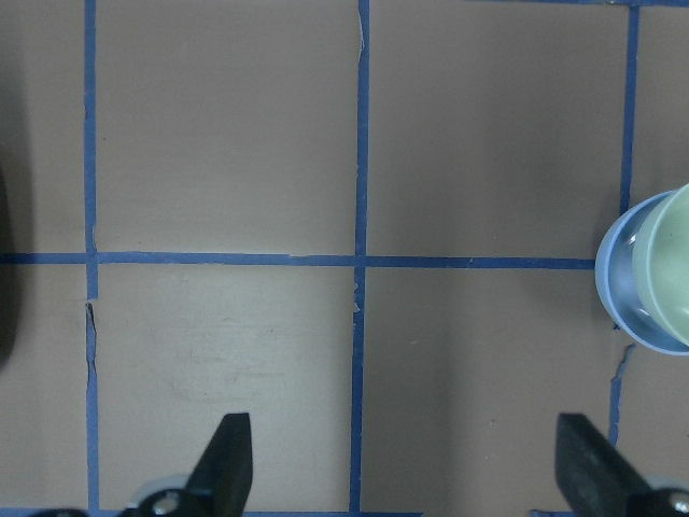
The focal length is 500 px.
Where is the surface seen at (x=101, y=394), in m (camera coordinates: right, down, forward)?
(-0.229, 0.127, 0.461)

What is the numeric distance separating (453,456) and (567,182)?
0.275 metres

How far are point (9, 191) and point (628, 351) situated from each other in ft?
1.926

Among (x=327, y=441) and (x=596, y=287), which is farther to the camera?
(x=327, y=441)

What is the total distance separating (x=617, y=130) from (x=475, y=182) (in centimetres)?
13.7

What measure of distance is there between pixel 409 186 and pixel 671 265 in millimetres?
219

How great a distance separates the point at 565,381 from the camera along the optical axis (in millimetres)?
465

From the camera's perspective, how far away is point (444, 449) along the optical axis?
0.468m

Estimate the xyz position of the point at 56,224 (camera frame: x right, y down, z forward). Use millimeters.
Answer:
(-266, -30, 451)

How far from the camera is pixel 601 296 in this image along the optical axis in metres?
0.426

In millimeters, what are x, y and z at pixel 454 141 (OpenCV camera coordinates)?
(95, -105, 450)

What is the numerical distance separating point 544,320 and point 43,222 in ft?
1.531

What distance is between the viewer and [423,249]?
0.456 metres

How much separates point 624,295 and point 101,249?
17.87 inches

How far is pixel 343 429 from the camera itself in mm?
465

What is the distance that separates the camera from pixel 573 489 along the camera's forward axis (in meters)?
0.134

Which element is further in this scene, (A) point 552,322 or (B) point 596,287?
(A) point 552,322

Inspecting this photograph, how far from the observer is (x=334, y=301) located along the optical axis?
0.457m

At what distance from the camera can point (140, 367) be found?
1.508 feet

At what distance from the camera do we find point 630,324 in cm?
40.8
